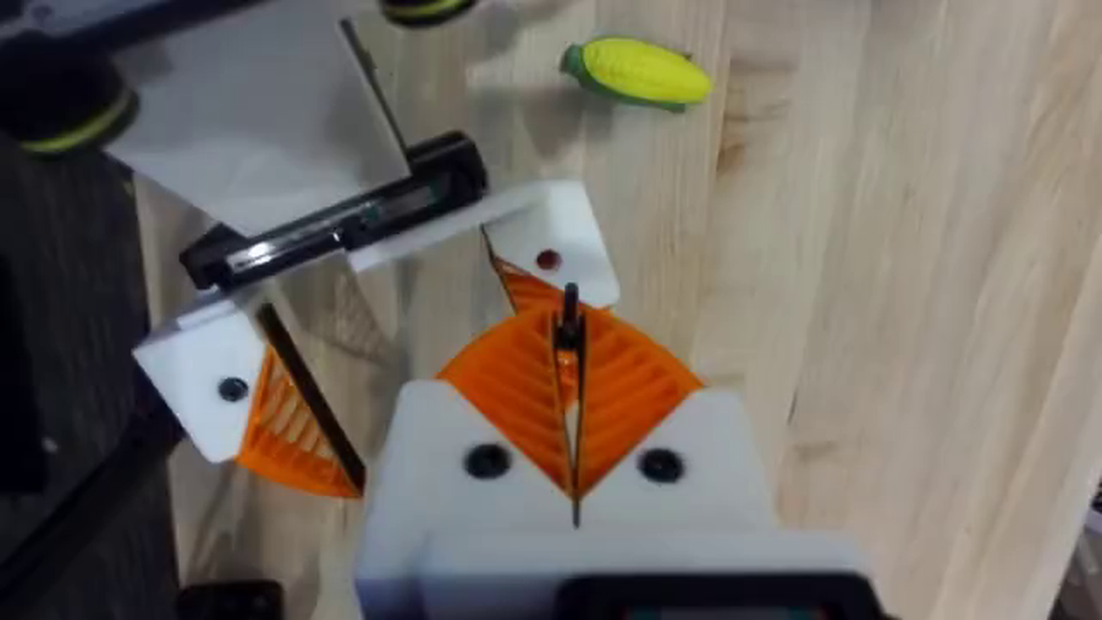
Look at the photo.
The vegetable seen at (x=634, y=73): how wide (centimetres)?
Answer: 3.5 cm
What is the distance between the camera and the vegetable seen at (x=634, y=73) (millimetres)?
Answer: 362 mm
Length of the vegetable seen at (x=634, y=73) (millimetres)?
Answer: 92 mm
